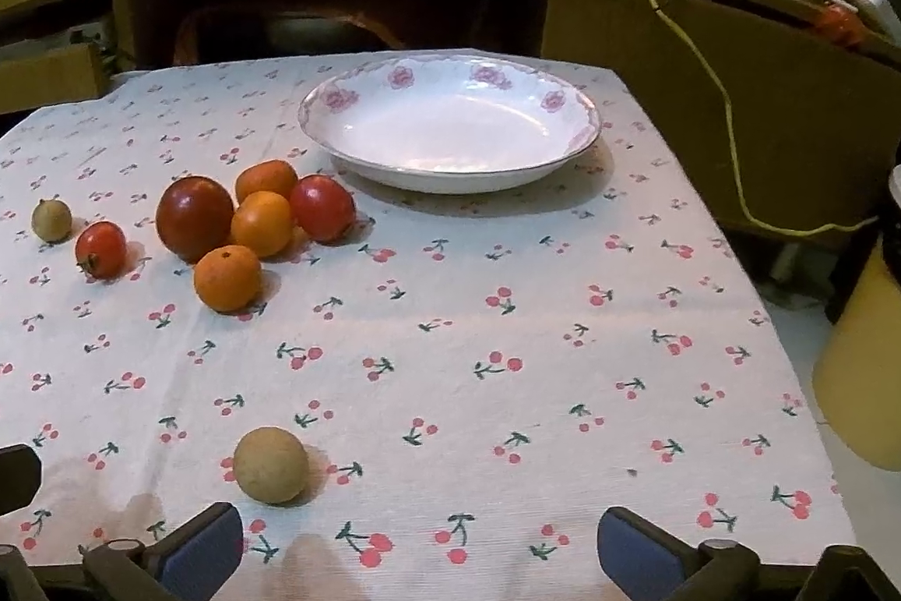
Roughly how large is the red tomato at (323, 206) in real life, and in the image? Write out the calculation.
Actual size ≈ 2.9 cm
Opposite edges: (303, 231), (341, 185)
Size in pixels = √((341 - 303)² + (231 - 185)²) = 60 px
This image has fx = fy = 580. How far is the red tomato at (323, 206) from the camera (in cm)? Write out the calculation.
Depth = focal length · actual size / size in pixels = 580 · 2.9 / 60 = 28.0 cm
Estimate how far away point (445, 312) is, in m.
0.25
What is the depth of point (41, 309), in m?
0.25
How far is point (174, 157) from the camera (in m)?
0.35
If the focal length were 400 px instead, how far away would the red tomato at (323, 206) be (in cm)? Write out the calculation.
Depth = focal length · actual size / size in pixels = 400 · 2.9 / 60 = 19.3 cm
